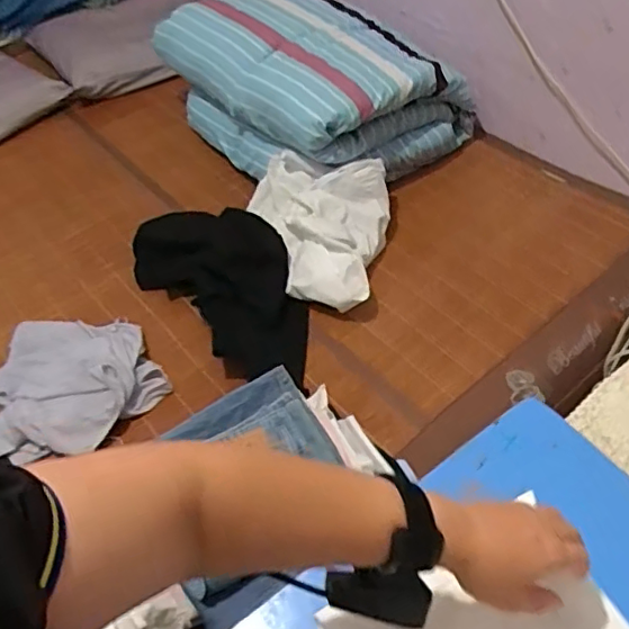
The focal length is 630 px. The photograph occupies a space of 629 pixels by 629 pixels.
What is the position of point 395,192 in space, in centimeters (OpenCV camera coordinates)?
(19.2, -28.7, 146.6)

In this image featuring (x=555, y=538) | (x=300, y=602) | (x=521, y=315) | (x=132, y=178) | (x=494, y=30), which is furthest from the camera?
(x=132, y=178)

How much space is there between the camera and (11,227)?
5.254 ft

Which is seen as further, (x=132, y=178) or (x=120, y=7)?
(x=120, y=7)

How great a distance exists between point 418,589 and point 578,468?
10.73 inches

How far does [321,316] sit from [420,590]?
806mm

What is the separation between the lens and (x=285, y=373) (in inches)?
35.05

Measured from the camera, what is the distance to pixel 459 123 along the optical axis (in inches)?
59.37

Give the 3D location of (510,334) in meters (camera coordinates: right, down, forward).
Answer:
(0.370, 0.038, 1.174)

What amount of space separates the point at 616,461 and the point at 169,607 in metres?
0.501

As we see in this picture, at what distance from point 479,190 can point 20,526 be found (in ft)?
4.635

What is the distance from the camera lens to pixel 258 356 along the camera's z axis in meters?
1.206

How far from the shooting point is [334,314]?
3.974 ft

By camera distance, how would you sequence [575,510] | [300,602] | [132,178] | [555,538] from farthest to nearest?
[132,178], [575,510], [300,602], [555,538]

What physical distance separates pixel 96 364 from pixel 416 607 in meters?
0.811

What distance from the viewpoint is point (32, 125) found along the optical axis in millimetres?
1706

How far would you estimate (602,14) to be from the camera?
1.200 m

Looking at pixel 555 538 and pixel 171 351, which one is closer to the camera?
pixel 555 538

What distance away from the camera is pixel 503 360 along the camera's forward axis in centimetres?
114.5

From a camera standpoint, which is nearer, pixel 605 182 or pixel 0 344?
pixel 0 344

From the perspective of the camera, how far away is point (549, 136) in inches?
56.09

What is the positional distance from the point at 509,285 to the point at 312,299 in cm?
38.8

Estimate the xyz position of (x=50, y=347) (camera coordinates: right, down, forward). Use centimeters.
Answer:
(-46.7, 5.6, 115.5)
